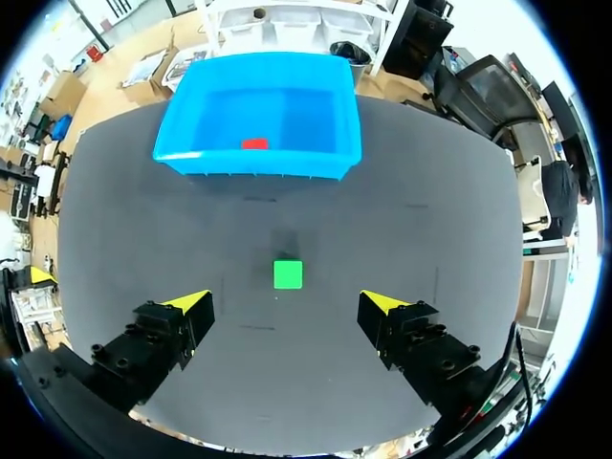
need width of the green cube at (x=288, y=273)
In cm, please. 2.9 cm
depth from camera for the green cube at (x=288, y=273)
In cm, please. 20.3 cm
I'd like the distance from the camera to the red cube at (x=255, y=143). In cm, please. 21.6 cm
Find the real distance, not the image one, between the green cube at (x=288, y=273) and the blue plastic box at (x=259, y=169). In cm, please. 12.1 cm
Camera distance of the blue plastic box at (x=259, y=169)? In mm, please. 227 mm
